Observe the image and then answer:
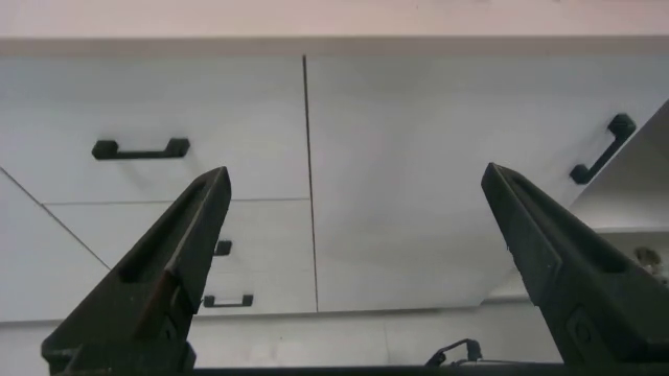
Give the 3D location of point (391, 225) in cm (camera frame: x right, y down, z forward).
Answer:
(9.0, 5.1, 53.5)

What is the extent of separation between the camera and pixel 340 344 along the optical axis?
875 millimetres

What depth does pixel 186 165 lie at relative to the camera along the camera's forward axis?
0.41 metres

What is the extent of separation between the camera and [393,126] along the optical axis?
380 mm

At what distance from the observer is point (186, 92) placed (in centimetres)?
33.3

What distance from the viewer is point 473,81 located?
337mm

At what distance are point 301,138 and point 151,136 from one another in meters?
0.17

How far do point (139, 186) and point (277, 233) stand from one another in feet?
0.67

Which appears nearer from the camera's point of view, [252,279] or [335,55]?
[335,55]

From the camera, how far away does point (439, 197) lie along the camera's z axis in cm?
48.8

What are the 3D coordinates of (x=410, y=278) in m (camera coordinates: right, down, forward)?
(0.155, 0.174, 0.693)

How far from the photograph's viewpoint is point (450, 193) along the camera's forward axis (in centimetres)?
48.0

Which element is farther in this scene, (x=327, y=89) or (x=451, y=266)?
(x=451, y=266)

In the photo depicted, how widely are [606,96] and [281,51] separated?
345mm

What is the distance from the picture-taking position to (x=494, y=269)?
681 millimetres

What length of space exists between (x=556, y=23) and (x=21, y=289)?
939 mm

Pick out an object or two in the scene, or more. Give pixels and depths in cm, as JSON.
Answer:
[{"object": "drawers", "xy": [156, 106], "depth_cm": 34.5}]

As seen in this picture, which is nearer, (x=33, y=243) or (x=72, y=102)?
(x=72, y=102)
